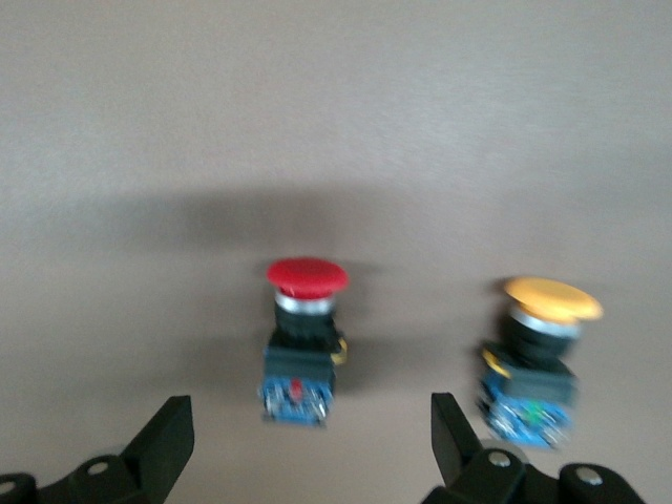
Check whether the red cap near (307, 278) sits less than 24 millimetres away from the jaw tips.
nope
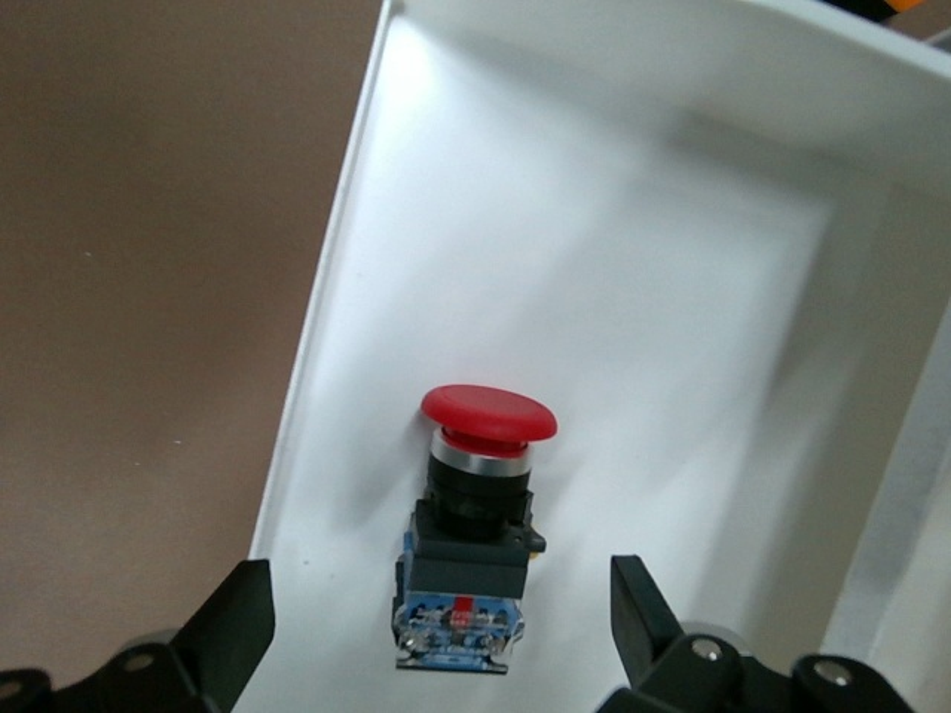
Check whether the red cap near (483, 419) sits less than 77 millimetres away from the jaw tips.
yep
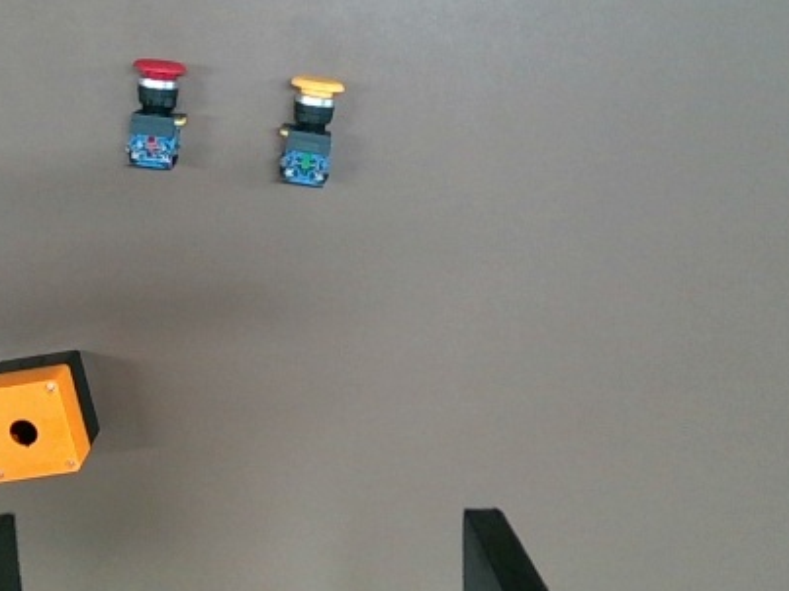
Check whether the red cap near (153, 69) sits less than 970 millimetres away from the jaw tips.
yep
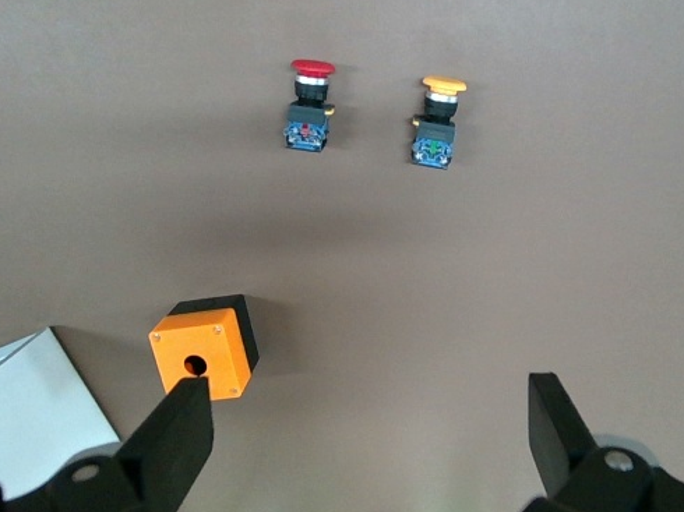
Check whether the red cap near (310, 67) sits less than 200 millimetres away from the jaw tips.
nope
